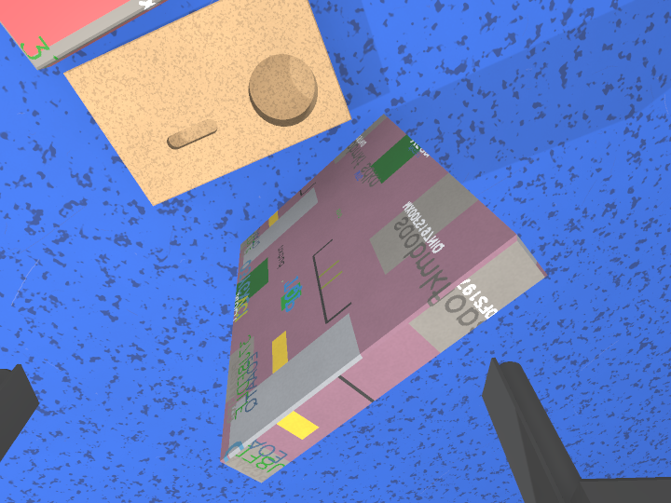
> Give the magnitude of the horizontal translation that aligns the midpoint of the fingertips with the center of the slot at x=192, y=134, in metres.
approximately 0.031 m
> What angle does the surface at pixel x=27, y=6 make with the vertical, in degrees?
approximately 90°
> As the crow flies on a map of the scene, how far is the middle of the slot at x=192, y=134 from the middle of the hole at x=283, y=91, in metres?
approximately 0.041 m
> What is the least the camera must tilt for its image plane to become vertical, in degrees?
approximately 60°
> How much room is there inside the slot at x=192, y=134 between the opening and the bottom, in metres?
approximately 0.004 m
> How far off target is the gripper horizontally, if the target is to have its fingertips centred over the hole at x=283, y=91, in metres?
approximately 0.032 m
